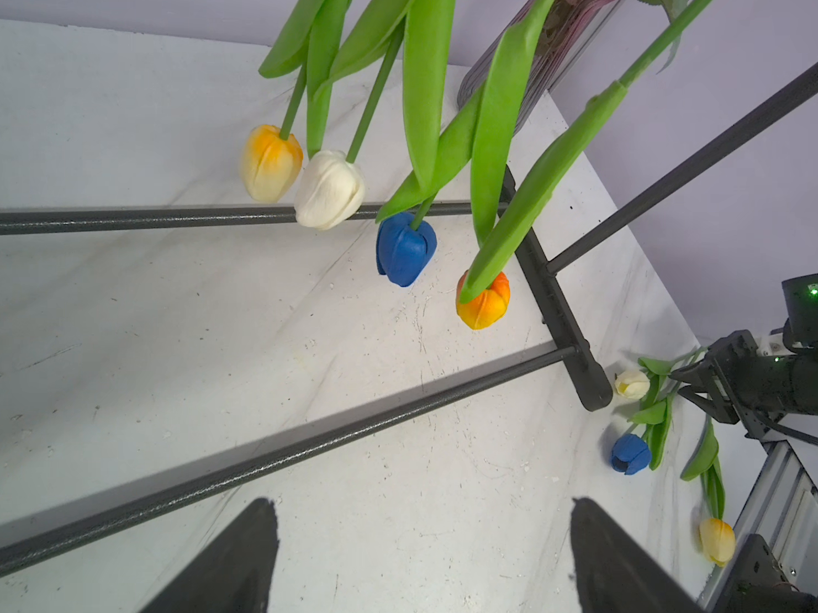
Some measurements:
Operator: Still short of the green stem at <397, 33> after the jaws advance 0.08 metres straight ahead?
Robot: Yes.
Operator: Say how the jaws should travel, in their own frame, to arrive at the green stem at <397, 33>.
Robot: Left: 1.3 centimetres, up: 11.5 centimetres, forward: 13.7 centimetres.
